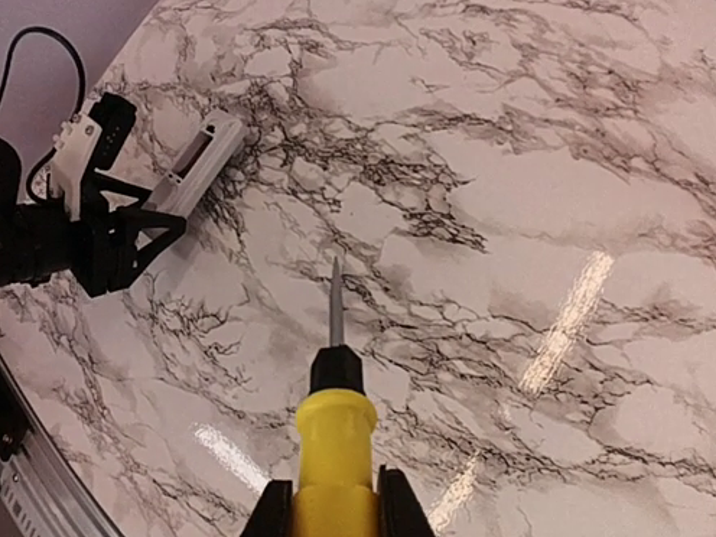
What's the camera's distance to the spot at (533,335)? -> 325 mm.
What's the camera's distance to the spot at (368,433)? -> 103 mm.
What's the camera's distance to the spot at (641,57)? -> 346 mm.
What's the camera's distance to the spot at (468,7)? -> 413 mm.
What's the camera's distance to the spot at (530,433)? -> 308 mm.
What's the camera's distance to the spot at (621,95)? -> 345 mm.
